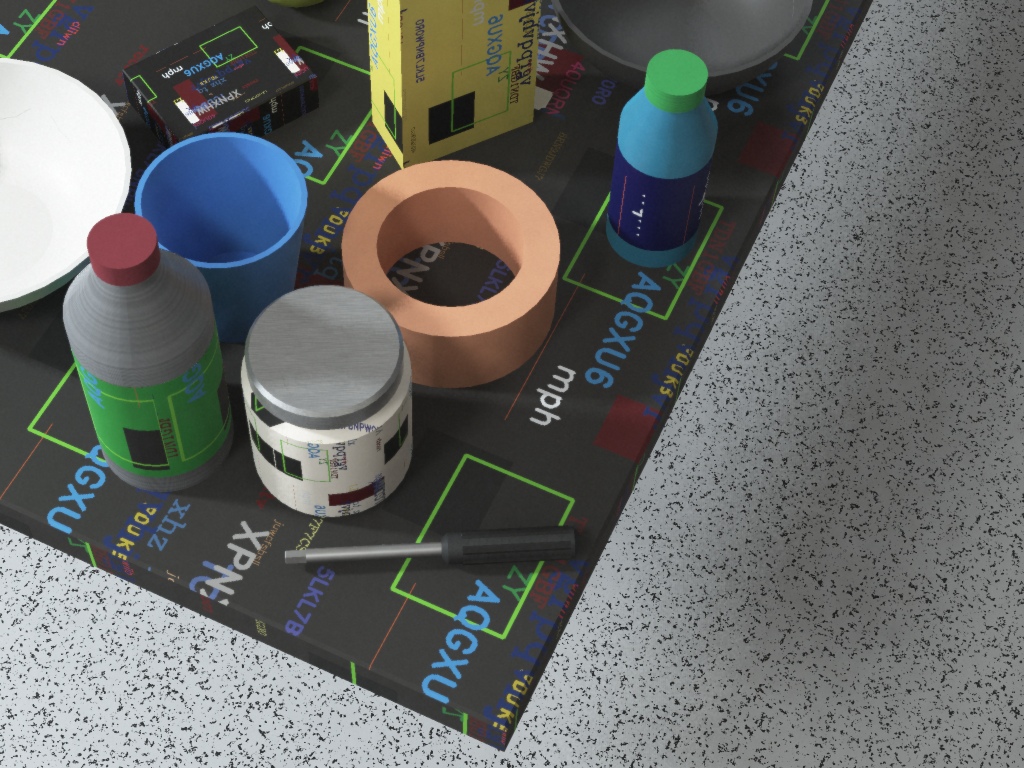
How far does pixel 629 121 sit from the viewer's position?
3.068ft

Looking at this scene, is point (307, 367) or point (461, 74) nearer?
point (307, 367)

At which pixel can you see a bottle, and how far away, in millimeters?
(148, 358), 826 millimeters

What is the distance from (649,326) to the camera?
0.986 m

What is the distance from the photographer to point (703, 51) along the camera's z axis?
42.76 inches

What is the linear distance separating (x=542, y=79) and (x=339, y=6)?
13.1cm

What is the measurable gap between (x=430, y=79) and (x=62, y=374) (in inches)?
9.66

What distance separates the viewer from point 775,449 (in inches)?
70.91

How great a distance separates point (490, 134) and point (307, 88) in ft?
0.345

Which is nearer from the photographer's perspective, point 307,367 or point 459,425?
point 307,367

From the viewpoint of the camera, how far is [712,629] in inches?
66.81

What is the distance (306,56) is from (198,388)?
289 millimetres

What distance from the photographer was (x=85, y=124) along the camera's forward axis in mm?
1001

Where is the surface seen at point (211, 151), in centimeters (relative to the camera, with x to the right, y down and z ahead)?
(-15.2, -11.8, 94.3)

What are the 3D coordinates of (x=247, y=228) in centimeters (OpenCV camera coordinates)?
(-14.0, -8.2, 98.4)

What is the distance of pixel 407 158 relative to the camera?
102.7cm

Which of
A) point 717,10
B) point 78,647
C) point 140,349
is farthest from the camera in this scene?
point 78,647

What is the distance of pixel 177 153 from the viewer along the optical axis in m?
0.934
